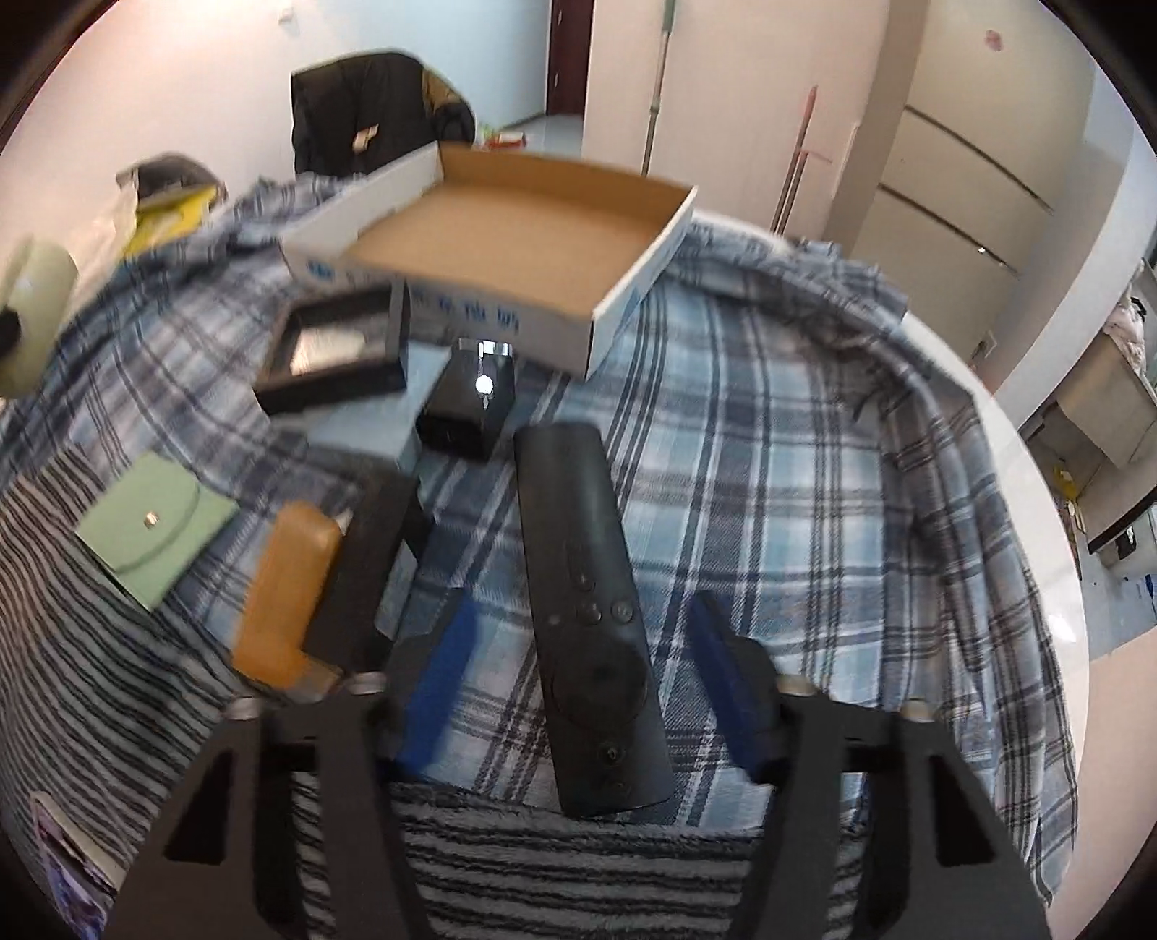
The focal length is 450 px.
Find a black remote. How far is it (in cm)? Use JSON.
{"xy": [600, 696], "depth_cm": 12.6}
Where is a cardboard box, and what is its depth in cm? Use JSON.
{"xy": [528, 252], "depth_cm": 27.2}
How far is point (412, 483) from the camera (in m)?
0.142
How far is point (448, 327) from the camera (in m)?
0.226
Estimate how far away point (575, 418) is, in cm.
20.2
